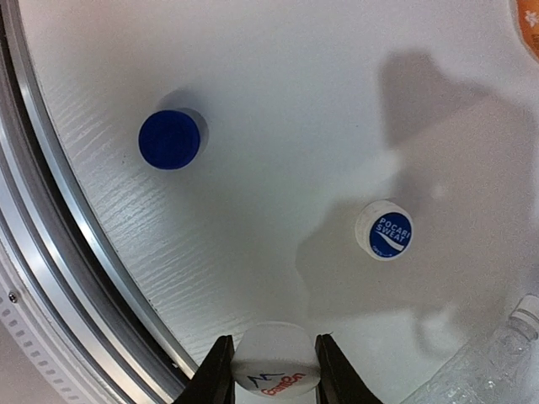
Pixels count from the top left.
Would the fingertips stop short of being level with the blue cap at (x=169, y=135) if the gripper moved 4 cm the way it points?
[1] Yes
[2] No
=> 1
For a robot that picked up the blue-logo cap at (x=390, y=236), which way would it carry it to reach the blue cap at (x=169, y=135), left or right in the frame?
[1] right
[2] left
=> 2
Regarding the picture, is the blue cap at (x=169, y=135) down or up from the blue-logo cap at (x=390, y=236)?
[1] up
[2] down
=> 1
